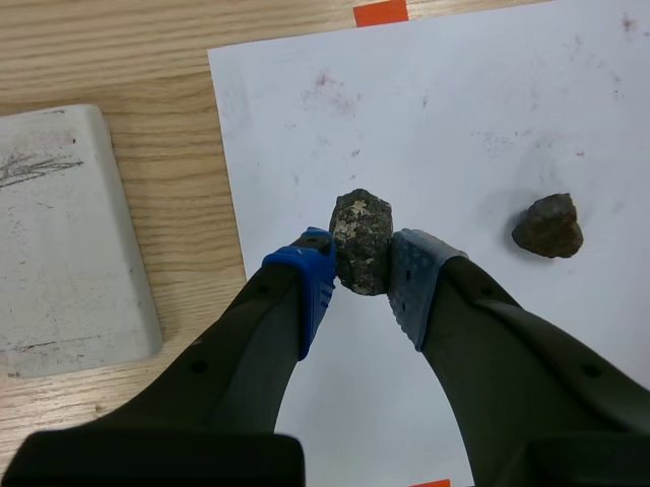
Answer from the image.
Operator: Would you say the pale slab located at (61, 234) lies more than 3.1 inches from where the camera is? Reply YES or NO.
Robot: YES
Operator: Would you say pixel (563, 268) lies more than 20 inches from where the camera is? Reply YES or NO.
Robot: NO
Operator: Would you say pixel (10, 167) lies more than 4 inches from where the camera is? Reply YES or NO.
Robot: YES
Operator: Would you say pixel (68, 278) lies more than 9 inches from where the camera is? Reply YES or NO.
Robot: NO
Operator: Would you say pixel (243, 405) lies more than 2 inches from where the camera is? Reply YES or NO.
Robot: YES
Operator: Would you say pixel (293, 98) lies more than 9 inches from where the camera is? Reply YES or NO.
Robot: NO
